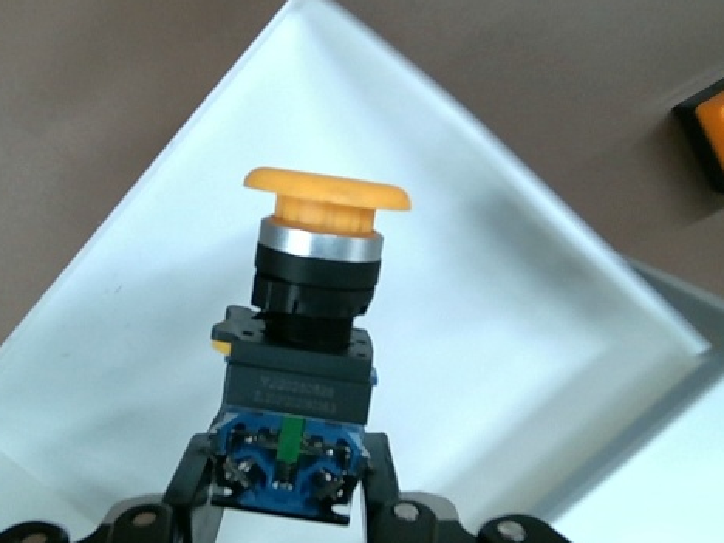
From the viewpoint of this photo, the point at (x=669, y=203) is 19in away.
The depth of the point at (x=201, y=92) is 18in.
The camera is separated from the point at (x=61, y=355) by 11in.
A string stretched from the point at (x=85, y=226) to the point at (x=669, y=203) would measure 18in.
